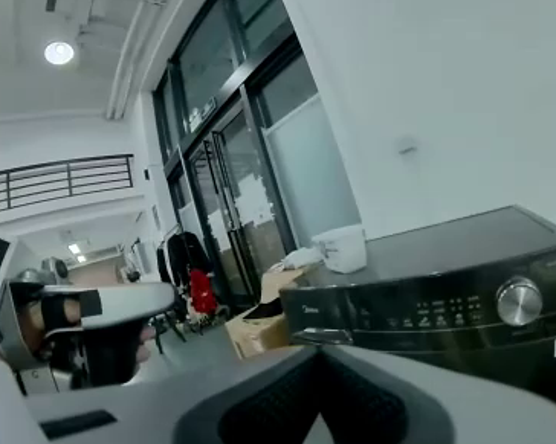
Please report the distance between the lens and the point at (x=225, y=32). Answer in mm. I'd say 2557 millimetres.
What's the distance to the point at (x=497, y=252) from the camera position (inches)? Looks like 9.5 inches.
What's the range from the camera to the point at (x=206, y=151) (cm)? I'd say 293.5 centimetres.
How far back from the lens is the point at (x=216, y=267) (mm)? Maybe 3251 millimetres.
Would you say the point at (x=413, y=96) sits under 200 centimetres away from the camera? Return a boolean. True
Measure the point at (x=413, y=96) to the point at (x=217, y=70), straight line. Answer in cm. Straight line: 272.0 centimetres.
